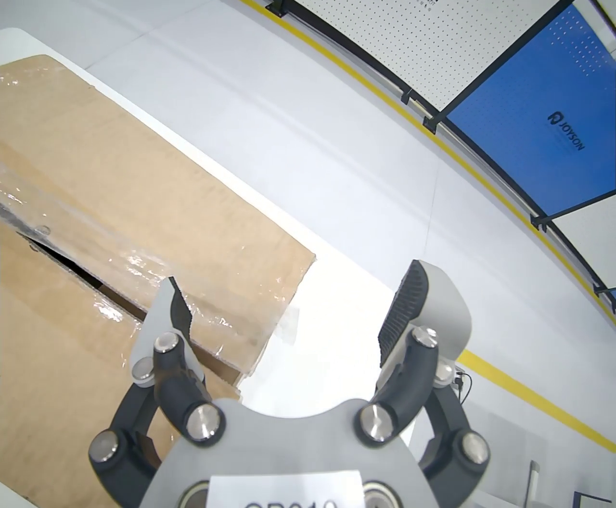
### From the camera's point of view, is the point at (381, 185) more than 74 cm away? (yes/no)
yes

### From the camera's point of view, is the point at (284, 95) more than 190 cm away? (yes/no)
no

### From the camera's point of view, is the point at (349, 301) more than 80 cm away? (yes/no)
no

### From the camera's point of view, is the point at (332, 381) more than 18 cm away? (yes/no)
yes

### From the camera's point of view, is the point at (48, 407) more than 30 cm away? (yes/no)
no

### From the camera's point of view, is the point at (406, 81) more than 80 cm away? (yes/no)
yes

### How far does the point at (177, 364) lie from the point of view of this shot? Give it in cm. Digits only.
7.5

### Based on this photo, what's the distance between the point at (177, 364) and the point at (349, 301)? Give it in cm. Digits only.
35.6

